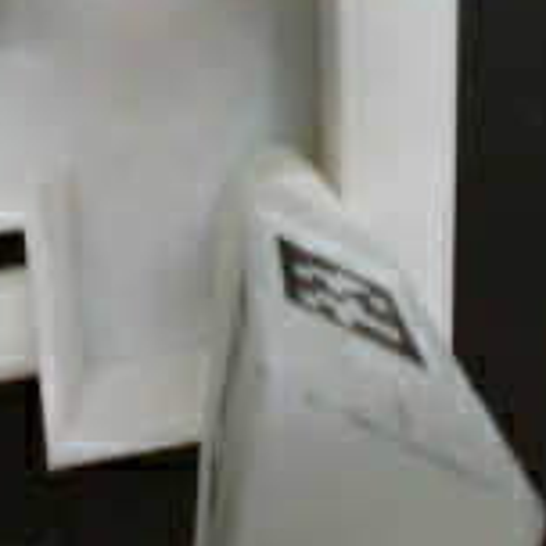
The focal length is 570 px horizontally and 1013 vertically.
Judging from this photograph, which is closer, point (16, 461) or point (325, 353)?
point (325, 353)

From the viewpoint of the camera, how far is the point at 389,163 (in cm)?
12.3

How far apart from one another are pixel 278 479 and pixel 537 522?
0.095ft

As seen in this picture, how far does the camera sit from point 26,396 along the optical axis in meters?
0.149

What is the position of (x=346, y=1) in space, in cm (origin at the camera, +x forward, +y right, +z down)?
(11.8, 1.5, -3.2)

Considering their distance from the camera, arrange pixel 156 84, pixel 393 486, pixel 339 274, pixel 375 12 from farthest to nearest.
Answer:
pixel 156 84 > pixel 375 12 > pixel 339 274 > pixel 393 486

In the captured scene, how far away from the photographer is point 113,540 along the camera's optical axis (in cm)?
15.8

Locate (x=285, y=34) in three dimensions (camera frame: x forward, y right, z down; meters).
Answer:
(0.143, 0.003, -0.034)

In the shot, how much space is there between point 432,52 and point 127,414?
82 millimetres

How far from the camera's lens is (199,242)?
14.8cm

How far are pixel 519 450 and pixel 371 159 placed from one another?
8.3 centimetres

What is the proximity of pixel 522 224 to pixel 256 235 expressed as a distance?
0.328 feet

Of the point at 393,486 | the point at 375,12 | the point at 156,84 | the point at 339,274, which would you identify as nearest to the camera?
the point at 393,486

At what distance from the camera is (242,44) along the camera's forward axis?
14.2cm

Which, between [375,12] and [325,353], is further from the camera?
[375,12]

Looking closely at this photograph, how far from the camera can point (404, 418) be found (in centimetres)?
6.3

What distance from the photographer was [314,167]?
14.7 cm

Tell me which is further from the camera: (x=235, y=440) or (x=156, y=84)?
(x=156, y=84)

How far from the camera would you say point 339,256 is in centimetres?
10.0

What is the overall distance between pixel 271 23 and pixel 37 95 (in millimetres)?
58

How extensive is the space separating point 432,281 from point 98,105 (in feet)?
0.274

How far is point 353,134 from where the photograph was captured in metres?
0.122

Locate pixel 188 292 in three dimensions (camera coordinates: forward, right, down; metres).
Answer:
(0.150, -0.022, 0.003)
